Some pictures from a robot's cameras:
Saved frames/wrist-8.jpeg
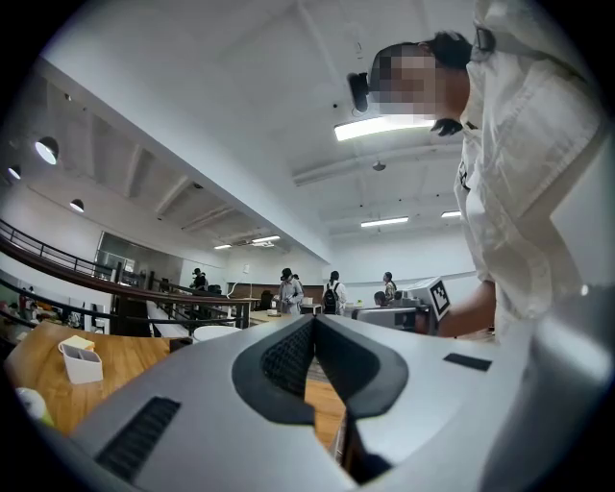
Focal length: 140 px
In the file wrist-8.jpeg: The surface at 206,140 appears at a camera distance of 1.22 m.
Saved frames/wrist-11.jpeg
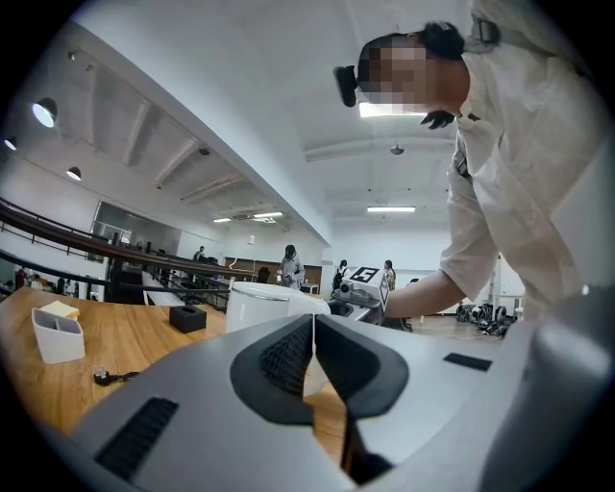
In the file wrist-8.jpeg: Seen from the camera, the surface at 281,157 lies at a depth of 2.70 m.
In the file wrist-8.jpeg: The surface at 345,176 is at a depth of 2.97 m.
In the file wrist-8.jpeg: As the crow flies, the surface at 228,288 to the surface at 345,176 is 7.20 m.
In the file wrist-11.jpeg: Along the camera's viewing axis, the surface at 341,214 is 5.12 m out.
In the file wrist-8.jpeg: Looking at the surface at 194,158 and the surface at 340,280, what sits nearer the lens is the surface at 194,158.
